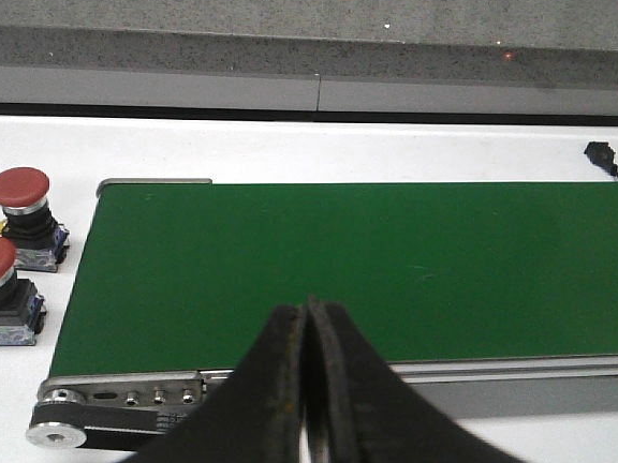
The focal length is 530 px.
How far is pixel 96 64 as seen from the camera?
0.504 meters

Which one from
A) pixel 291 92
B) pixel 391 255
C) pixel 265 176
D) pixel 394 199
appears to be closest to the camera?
pixel 391 255

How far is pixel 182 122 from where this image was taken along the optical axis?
54.8cm

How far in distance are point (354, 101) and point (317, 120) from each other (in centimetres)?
4.5

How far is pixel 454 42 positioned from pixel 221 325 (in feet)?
1.241

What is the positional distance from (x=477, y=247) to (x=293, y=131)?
26.0 cm

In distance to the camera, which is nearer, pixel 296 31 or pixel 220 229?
pixel 220 229

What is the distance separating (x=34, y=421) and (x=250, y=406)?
0.232 m

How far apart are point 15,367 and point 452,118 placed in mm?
477

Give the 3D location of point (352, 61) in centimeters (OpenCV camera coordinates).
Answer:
(4.3, -16.9, 52.2)

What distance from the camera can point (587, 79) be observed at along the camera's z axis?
1.841 feet

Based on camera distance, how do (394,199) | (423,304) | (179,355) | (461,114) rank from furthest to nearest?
(461,114) > (394,199) > (423,304) > (179,355)

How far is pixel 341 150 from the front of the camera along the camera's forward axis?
0.537m

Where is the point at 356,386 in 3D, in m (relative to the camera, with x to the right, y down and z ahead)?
(0.007, 0.022, 0.078)

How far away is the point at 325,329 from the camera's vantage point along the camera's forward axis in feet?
0.320

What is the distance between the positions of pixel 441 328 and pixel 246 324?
0.114 meters

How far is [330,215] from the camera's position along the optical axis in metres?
0.372

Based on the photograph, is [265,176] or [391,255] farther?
[265,176]

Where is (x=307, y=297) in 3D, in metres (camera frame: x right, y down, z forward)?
(-0.001, 0.040, 0.321)

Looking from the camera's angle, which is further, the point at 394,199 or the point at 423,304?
the point at 394,199

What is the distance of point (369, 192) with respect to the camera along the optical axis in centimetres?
39.3

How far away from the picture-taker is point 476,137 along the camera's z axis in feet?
1.886

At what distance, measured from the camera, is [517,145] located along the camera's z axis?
1.869 feet
